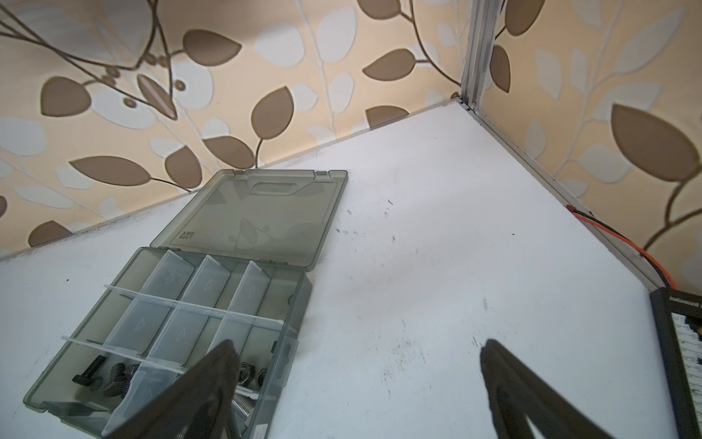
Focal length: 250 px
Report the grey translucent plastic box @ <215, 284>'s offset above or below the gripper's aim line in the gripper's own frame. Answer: 16.3cm down.
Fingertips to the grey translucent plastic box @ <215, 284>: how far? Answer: ~34.4cm.
